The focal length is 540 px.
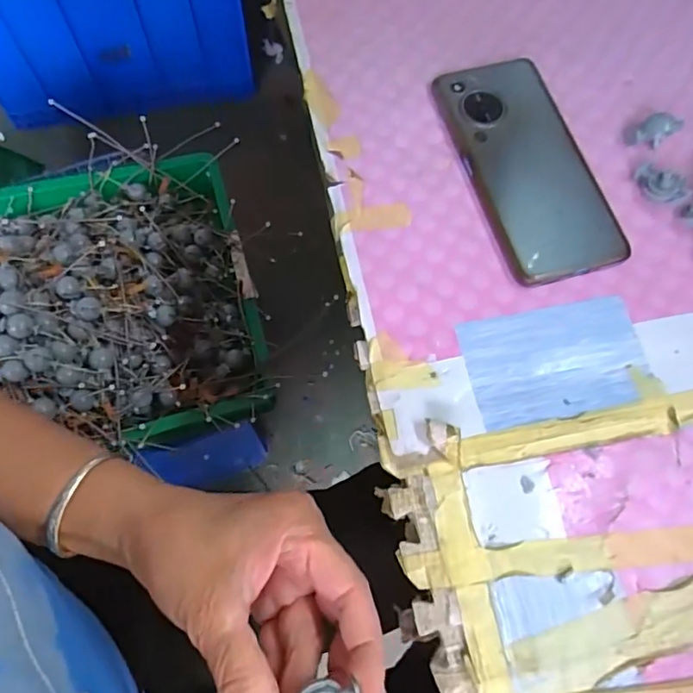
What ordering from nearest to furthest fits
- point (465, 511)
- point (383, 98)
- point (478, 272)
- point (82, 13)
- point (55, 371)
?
point (465, 511), point (478, 272), point (383, 98), point (55, 371), point (82, 13)

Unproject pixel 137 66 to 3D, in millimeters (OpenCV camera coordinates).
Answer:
(-445, -595, 1138)

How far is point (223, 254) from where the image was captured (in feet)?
2.267

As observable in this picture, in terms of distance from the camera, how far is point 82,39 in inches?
41.85

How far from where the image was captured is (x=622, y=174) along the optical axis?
36.7 centimetres

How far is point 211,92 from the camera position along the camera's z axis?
123.6cm

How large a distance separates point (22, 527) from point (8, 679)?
8.8 cm

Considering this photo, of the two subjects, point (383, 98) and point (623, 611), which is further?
point (383, 98)

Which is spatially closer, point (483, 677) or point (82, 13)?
point (483, 677)

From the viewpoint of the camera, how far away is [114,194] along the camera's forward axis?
2.344 feet

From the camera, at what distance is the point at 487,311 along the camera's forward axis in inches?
12.93

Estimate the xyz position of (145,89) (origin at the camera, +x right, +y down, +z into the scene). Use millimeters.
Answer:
(-448, -573, 1193)

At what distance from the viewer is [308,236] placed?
0.680 metres

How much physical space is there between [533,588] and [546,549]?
0.021 m

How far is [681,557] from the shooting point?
28.1 centimetres

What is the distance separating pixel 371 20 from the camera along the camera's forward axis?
40.1 centimetres

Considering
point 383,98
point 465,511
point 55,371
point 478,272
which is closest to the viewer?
point 465,511

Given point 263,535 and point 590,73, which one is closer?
point 263,535

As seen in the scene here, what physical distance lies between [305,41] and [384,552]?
0.423 metres

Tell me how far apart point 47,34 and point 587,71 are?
1.072 m

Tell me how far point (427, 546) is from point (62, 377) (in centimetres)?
43.7

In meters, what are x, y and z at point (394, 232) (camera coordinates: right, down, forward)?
(0.031, -0.073, 0.343)

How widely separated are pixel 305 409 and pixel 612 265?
0.787m
